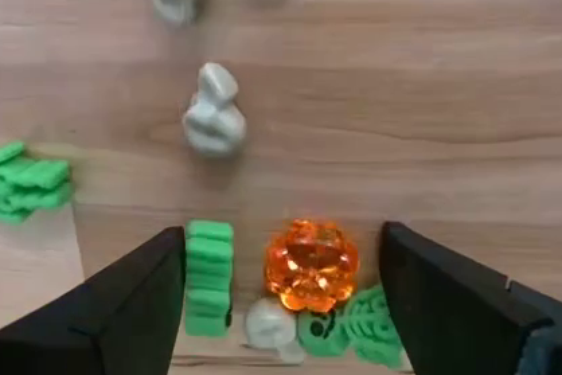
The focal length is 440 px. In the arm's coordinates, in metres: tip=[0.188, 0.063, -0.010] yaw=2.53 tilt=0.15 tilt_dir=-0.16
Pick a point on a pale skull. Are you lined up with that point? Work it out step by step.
Pale skull: pixel (272, 323)
Going straight down, the gripper lands at: (289, 242)
Gap right in the picture ≈ -0.004 m
Gap up in the picture ≈ -0.021 m
Picture right, in the arm's axes = (cos(yaw), sin(yaw)) = (cos(2.53), sin(2.53)) = (-0.819, 0.574)
Picture up, in the arm's axes = (-sin(yaw), cos(yaw)) = (-0.574, -0.819)
Move = gap right × picture right + gap up × picture up = -0.004 × (-0.819, 0.574) + (-0.021) × (-0.574, -0.819) = (0.015, 0.015) m
New position = tip + move = (0.188, 0.063) + (0.015, 0.015) = (0.203, 0.078) m
Distance to move = √(0.015² + 0.015²) = 0.021 m
Lined up (within 0.02 m)? 0.021 ≥ 0.02, so no
